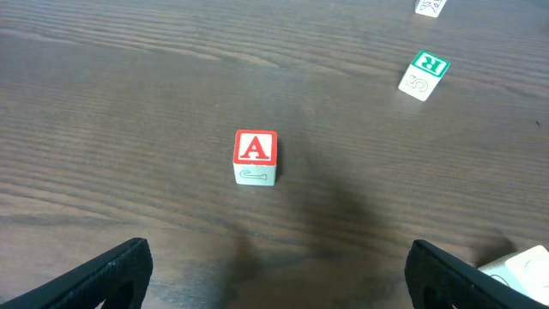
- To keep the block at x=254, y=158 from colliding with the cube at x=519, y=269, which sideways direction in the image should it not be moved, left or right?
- Right
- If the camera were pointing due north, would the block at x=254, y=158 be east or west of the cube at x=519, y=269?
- West
